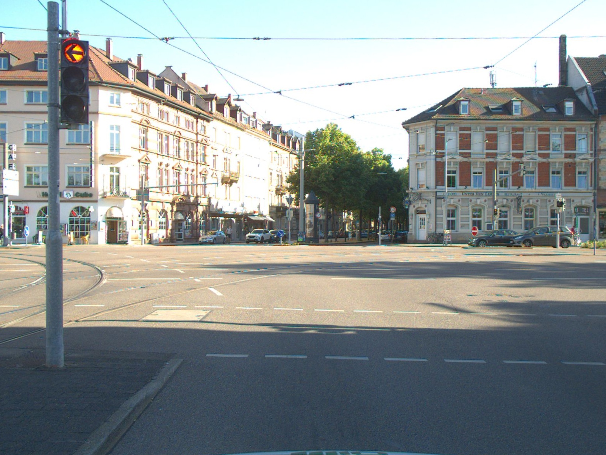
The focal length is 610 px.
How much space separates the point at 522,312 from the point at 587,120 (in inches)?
2079

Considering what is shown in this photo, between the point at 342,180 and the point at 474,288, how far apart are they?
54681 millimetres

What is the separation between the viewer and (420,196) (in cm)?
5889

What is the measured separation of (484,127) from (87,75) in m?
55.7

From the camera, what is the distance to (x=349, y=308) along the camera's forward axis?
36.3 feet

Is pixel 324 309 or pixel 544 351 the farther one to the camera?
pixel 324 309

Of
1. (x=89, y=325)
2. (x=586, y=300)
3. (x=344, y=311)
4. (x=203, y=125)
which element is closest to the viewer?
(x=89, y=325)

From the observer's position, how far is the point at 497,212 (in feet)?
173

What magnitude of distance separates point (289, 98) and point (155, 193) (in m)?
46.2

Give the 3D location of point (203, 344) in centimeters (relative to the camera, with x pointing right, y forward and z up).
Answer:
(-122, 759, -139)

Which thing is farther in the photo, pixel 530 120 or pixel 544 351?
pixel 530 120

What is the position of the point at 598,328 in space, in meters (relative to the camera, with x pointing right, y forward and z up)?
(4.55, 9.39, -1.48)

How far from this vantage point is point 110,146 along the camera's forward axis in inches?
2271

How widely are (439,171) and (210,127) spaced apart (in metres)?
31.7

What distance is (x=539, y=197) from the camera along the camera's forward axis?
57826mm

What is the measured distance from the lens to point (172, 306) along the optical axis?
1071 cm

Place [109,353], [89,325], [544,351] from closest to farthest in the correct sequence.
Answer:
1. [109,353]
2. [544,351]
3. [89,325]

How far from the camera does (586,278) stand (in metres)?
17.6

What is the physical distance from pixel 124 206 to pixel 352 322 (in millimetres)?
52309

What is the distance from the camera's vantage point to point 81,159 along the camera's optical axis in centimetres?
5726

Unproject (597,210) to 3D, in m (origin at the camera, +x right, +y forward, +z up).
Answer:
(27.93, 57.92, 1.53)

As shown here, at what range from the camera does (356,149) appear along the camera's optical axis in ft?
233

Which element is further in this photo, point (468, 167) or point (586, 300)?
point (468, 167)
